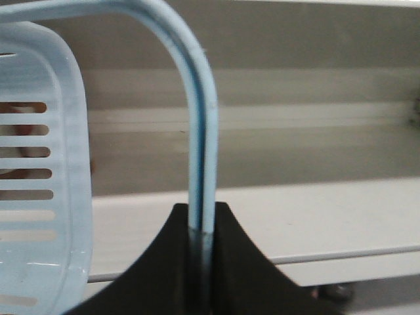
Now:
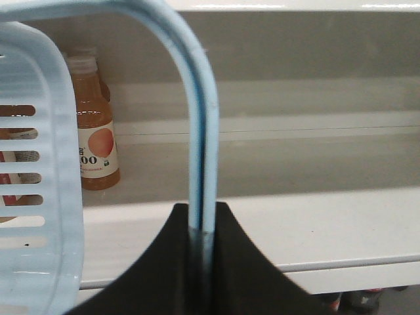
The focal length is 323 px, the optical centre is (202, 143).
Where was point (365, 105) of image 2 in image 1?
[336, 96]
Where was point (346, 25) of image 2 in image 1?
[320, 16]
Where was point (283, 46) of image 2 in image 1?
[257, 35]
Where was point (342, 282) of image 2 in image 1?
[321, 274]
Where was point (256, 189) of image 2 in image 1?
[233, 183]
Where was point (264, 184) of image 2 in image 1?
[240, 176]
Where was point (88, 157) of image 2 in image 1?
hidden
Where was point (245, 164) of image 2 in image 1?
[220, 156]
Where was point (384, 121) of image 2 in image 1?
[354, 111]
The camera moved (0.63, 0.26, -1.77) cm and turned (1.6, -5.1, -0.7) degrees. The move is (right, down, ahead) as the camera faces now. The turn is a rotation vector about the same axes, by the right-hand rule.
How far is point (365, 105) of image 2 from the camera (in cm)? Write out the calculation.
In image 1: (336, 96)
Lens distortion: small
With the camera's turn undone = (336, 96) rotated by (-1.6, 5.1, 0.7) degrees = (371, 105)
Parallax in x = 371 - 365 = 6 px, too small to triangulate
Depth ≈ 66.7 cm
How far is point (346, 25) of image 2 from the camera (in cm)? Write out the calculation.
In image 1: (320, 16)
Lens distortion: small
With the camera's turn undone = (320, 16) rotated by (-1.6, 5.1, 0.7) degrees = (354, 23)
Parallax in x = 354 - 346 = 8 px, too small to triangulate
Depth ≈ 58.6 cm
